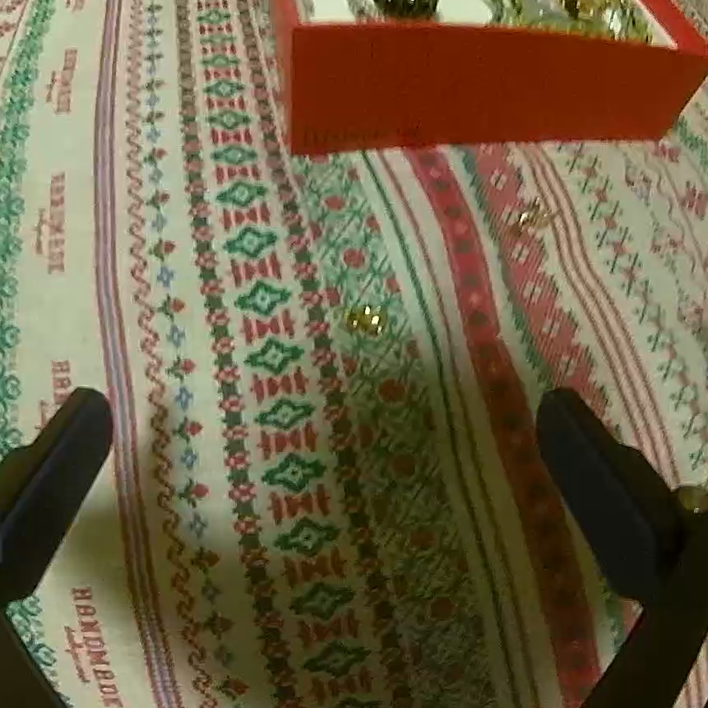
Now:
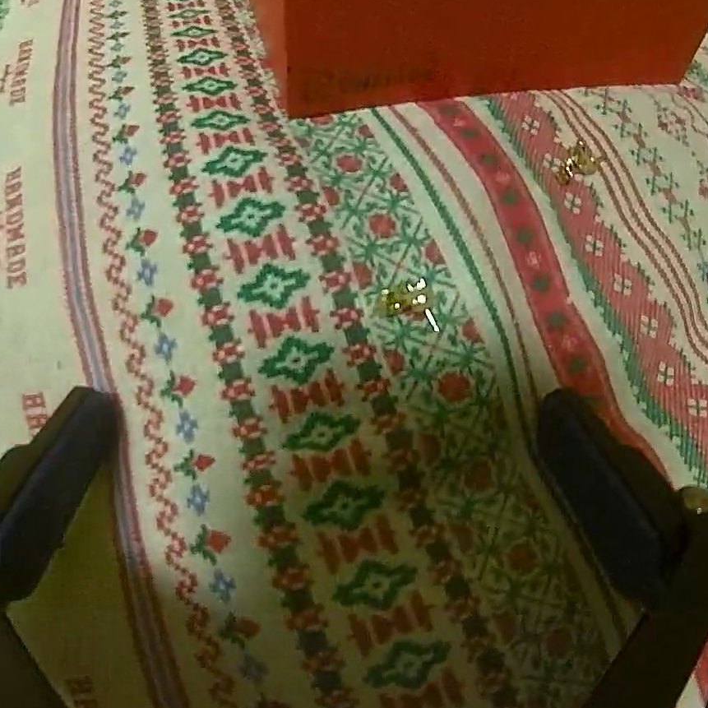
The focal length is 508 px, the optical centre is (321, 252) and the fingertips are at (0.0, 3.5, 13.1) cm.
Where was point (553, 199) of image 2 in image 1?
[502, 249]
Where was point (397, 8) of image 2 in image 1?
[391, 78]
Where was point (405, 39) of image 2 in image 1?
[397, 101]
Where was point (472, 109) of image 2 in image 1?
[448, 162]
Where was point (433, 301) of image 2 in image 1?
[386, 323]
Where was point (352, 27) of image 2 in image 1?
[350, 91]
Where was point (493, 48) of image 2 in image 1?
[478, 108]
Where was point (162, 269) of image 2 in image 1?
[177, 275]
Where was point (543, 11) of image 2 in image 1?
[525, 83]
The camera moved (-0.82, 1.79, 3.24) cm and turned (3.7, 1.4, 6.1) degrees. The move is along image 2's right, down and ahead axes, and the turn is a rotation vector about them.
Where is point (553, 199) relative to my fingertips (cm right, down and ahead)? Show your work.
Same point in image 1: (502, 249)
Lens distortion: too large to triangulate
Estimated depth ≈ 13.4 cm
Right of the camera ≈ 6.7 cm
Down from the camera ≈ -1.5 cm
Offset = (right, down, depth) − fingertips = (6.7, -1.5, 13.4) − (0.0, 3.5, 13.1) = (6.7, -5.0, 0.3) cm
Between the fingers? no
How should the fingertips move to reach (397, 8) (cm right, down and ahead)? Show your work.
Same point in image 1: (391, 78)
Lens distortion: too large to triangulate
Estimated depth ≈ 12.3 cm
Right of the camera ≈ 2.0 cm
Down from the camera ≈ -6.5 cm
Offset = (right, down, depth) − fingertips = (2.0, -6.5, 12.3) − (0.0, 3.5, 13.1) = (2.0, -10.0, -0.8) cm
Between the fingers? no
